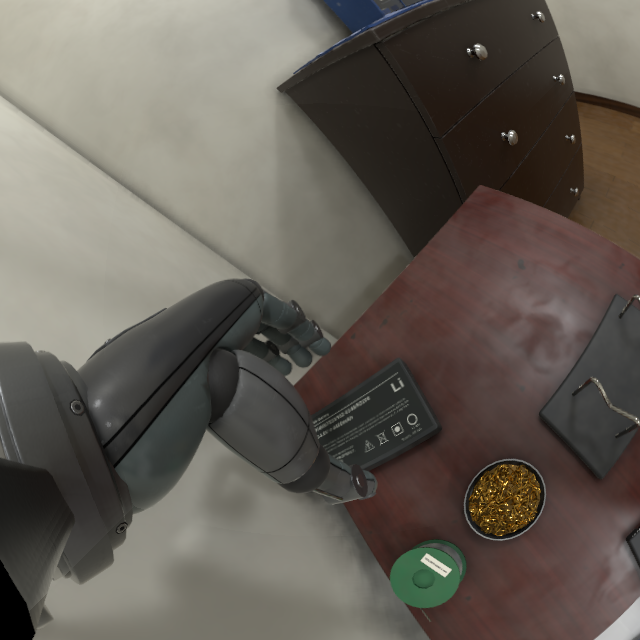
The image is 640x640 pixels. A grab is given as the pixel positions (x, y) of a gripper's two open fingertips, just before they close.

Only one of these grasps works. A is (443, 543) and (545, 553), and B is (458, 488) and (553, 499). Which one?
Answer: B

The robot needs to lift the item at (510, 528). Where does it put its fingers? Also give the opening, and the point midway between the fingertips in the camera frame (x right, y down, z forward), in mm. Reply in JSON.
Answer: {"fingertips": [[454, 494], [557, 496]], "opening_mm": 83, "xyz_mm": [135, 129, 139]}

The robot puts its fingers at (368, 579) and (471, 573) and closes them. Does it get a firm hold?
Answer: No

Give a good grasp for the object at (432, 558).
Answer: [[397, 544], [467, 593]]

